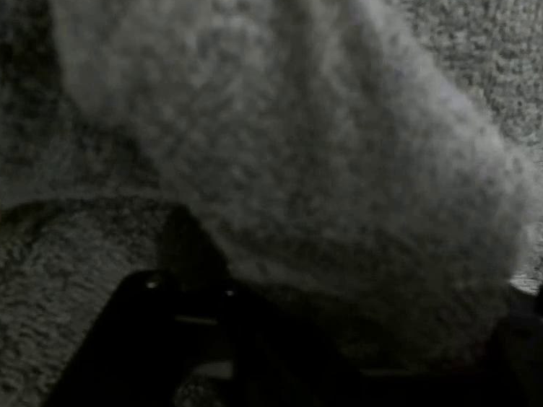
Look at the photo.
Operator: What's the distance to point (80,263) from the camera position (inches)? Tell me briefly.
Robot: About 5.7 inches from the camera.
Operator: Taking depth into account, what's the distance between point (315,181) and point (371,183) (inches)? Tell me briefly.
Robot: Just about 0.4 inches.
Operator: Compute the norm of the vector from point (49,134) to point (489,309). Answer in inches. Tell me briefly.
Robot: Roughly 4.1 inches in a straight line.
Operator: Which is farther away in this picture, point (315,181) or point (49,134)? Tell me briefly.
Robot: That would be point (49,134).
